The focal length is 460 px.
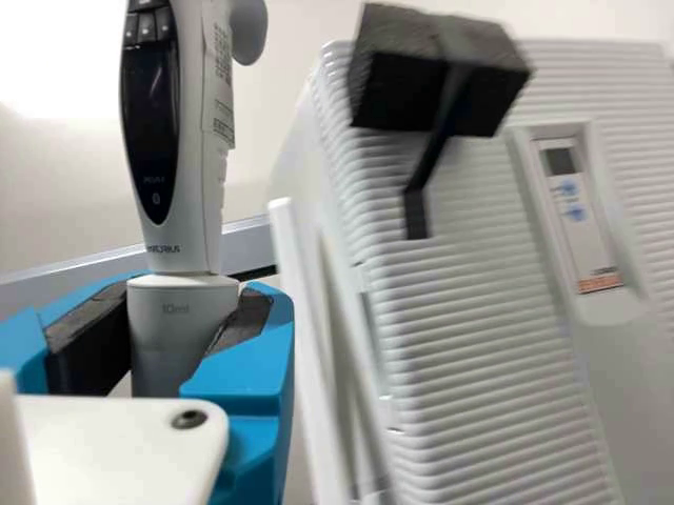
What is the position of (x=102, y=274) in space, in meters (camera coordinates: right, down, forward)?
(-0.191, 0.017, 0.380)

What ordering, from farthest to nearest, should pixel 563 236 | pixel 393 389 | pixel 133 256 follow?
pixel 133 256
pixel 563 236
pixel 393 389

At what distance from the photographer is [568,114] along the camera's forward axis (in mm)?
362

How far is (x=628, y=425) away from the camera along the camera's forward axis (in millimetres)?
306

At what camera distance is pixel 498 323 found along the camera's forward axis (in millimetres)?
304

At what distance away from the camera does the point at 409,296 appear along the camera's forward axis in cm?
29.6

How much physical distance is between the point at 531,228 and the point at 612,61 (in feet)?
0.59

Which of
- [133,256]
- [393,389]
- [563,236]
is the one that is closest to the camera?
[393,389]

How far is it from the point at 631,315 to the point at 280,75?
0.81 m

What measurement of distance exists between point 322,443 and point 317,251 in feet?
0.54

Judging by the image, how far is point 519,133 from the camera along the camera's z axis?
13.46 inches

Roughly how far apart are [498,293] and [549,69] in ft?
0.63

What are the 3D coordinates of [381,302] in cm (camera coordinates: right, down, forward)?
(2.9, 3.2, 29.8)

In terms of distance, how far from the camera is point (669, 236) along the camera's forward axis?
35.6cm

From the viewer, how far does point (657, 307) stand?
333mm

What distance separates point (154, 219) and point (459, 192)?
0.816 ft

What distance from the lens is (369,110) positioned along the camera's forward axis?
276mm

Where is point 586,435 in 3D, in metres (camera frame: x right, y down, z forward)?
(0.161, 0.118, 0.300)

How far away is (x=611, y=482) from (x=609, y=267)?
14.3 centimetres

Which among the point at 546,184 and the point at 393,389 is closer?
the point at 393,389

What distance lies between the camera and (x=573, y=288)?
0.32m

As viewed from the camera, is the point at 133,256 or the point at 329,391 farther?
the point at 133,256
